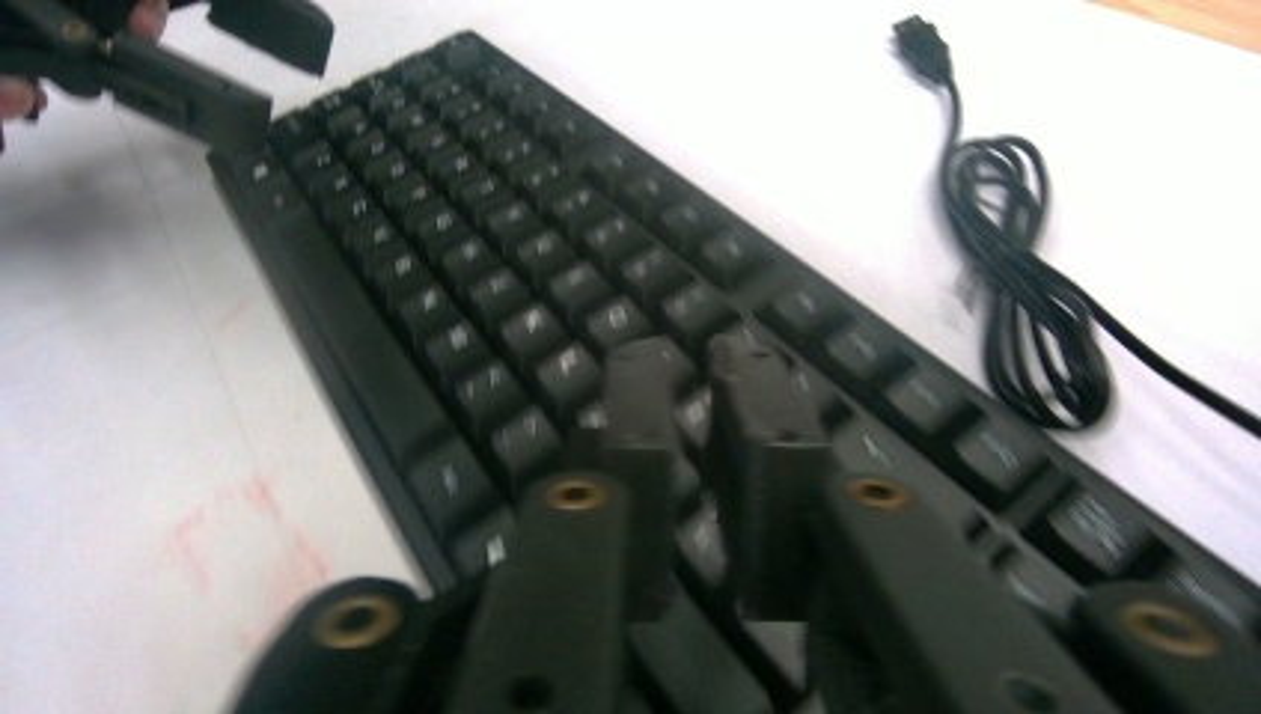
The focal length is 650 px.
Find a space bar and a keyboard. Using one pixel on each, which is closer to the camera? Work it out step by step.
Space bar: pixel (400, 406), depth ≈ 16.8 cm
Keyboard: pixel (483, 245), depth ≈ 20.0 cm
Comparison: 16.8 < 20.0
Closer to the camera: space bar
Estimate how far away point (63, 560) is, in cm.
17.0
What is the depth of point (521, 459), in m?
0.15
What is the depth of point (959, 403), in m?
0.15
